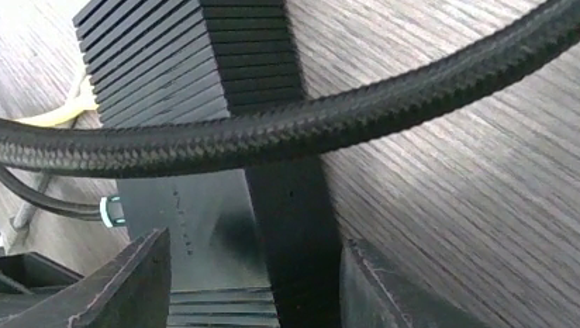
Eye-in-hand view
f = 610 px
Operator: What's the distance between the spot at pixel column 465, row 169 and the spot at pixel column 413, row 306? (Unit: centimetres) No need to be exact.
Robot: ~4cm
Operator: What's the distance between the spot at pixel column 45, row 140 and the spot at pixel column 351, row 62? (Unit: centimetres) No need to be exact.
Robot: ~8cm
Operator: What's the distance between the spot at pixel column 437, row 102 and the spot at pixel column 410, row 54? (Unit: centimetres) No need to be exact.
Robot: ~6cm
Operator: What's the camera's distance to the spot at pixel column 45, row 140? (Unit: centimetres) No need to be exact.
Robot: ~9cm
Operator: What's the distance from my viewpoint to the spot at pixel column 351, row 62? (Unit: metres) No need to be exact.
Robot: ~0.15m
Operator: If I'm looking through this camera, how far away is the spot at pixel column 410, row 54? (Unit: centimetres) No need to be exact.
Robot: ~13cm
